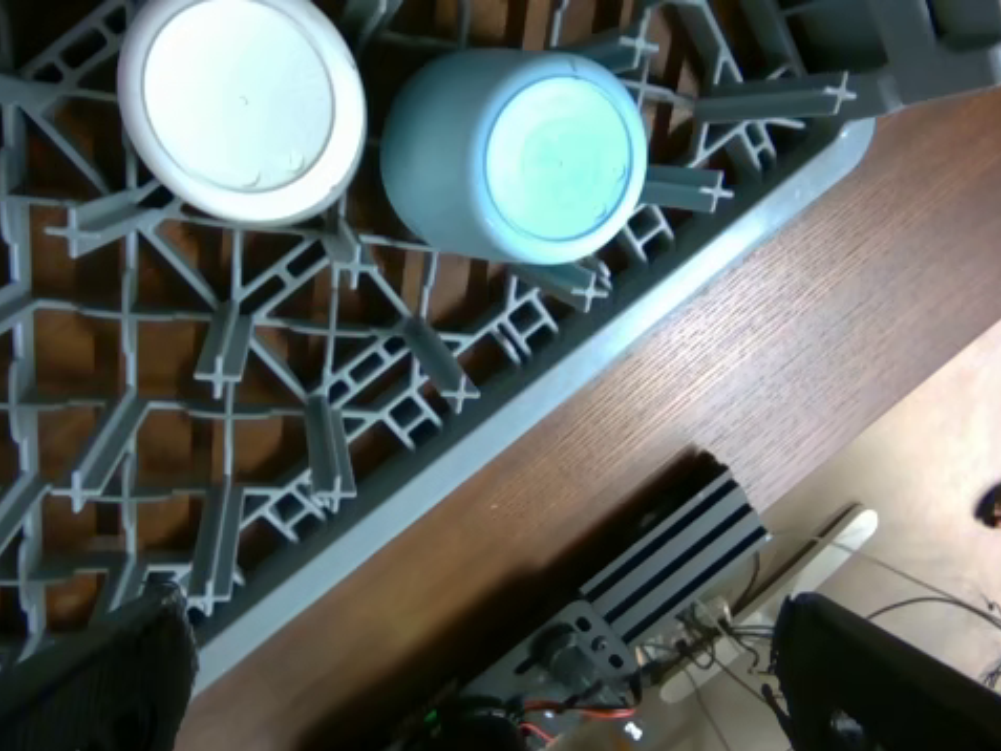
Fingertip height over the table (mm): 219
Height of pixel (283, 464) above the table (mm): 0
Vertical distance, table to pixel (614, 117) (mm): 109
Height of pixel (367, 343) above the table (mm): 17
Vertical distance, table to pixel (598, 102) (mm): 109
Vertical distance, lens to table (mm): 292
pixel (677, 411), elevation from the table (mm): 0
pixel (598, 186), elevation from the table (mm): 108
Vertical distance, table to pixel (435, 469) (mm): 32
